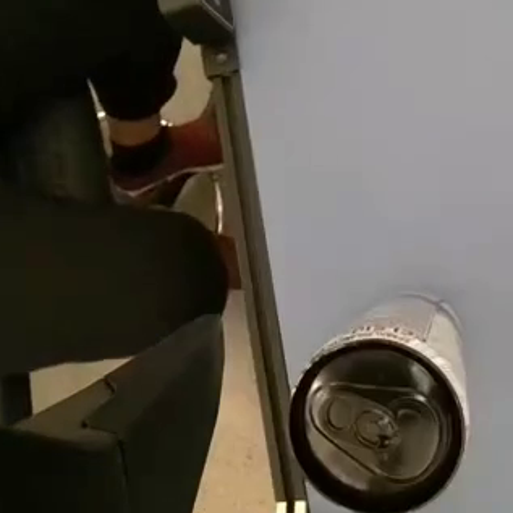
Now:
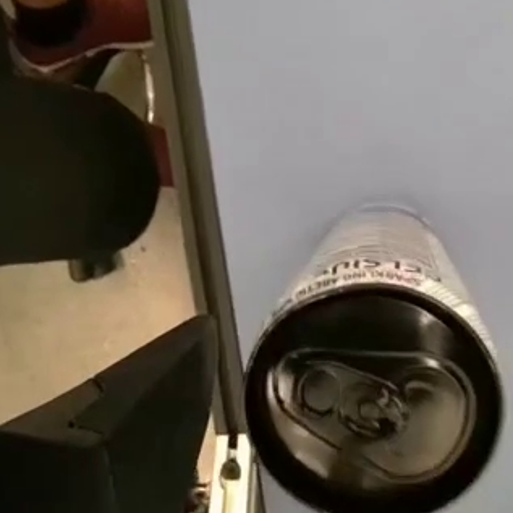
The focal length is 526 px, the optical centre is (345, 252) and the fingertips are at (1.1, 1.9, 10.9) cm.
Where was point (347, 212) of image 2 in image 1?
[378, 300]
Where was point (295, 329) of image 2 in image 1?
[324, 369]
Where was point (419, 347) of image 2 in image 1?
[408, 385]
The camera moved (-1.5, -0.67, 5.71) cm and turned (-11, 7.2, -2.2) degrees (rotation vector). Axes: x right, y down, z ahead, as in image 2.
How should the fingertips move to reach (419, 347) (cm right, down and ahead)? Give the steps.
In image 1: (408, 385)
Lens distortion: small
Corrected for the turn = (408, 385) rotated by (11, -7.2, 2.2) degrees = (338, 282)
Parallax in x = 338 - 419 = -81 px
Pixels from centre = 338 - 345 = -7 px
Depth = (focal length · move right - pixels from centre · move ahead) / parallax = (526 · (-1.5) - (-7) · 5.71) / (-81) = (-789 - (-39.97)) / (-81) = -749.03 / (-81) = 9.2 cm
Right of the camera = (x - centre x) · depth / focal length = (419 - 345) · 9.2 / 526 = 1.3 cm
Down from the camera = (y - centre y) · depth / focal length = (347 - 252) · 9.2 / 526 = 1.7 cm
Offset = (right, down, depth) - fingertips = (1.3, 1.7, 9.2) - (1.1, 1.9, 10.9) = (0.2, -0.2, -1.7) cm
Between the fingers? yes
